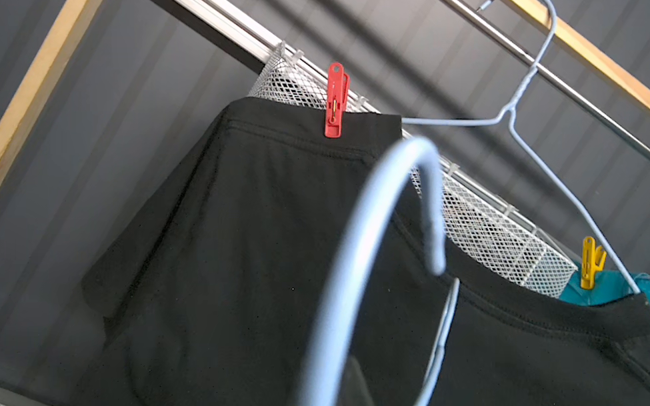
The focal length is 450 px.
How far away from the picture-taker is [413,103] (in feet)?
1.734

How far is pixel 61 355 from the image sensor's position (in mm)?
550

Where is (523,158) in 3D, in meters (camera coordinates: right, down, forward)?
(0.260, -0.058, 0.587)

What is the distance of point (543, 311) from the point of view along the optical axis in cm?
29.7

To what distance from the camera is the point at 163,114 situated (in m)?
0.474

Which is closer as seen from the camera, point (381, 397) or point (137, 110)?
point (381, 397)

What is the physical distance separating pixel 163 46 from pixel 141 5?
43mm

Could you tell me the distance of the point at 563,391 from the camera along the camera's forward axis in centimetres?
29.5

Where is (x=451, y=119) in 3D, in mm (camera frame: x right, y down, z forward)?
(157, -99, 547)

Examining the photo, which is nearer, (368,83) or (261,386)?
(261,386)

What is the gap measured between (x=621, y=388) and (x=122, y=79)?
18.72 inches

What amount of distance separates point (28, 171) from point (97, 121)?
8.6 cm

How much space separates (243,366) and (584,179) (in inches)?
20.07

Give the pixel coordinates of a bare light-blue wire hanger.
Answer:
(413, 153)

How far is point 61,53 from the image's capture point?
0.295m

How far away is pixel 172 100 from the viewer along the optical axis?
18.53 inches

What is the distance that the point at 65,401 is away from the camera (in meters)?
0.571
